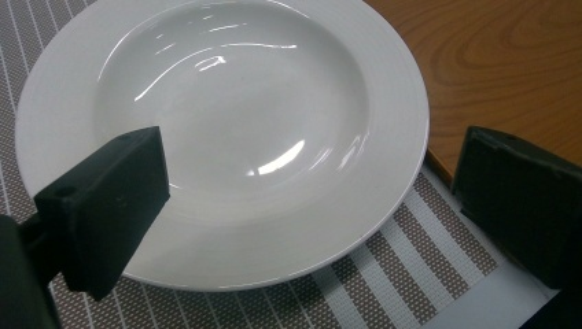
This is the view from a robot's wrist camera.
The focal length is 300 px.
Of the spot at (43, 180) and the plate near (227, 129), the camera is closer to the spot at (43, 180).
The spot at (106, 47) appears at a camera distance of 0.180 meters.
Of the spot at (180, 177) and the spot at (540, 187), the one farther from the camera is the spot at (180, 177).
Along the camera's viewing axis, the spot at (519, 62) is 0.223 meters out.
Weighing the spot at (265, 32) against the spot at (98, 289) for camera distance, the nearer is the spot at (98, 289).
